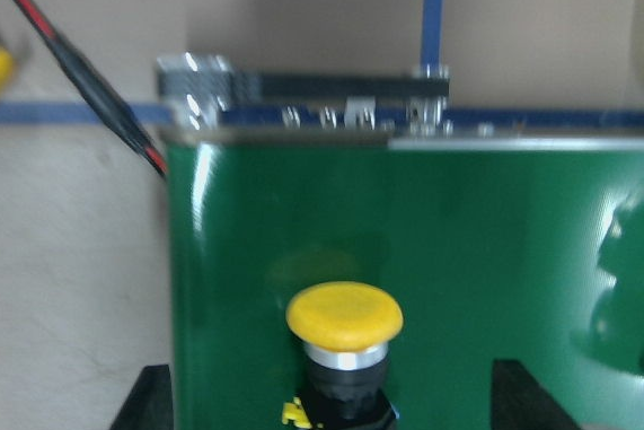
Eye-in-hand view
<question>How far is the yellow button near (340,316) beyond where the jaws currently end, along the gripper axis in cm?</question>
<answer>5.9 cm.</answer>
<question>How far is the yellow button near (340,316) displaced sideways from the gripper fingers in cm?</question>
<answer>Something like 1.0 cm to the right.</answer>
